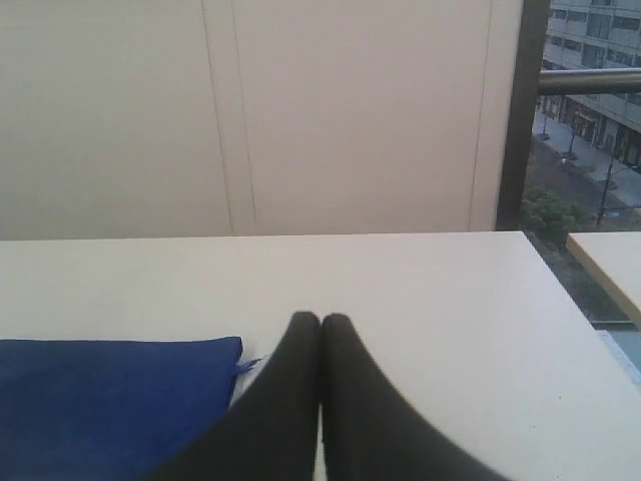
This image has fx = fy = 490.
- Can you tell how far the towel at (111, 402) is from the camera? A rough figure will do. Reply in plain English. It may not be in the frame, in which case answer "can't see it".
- Roughly 48cm.
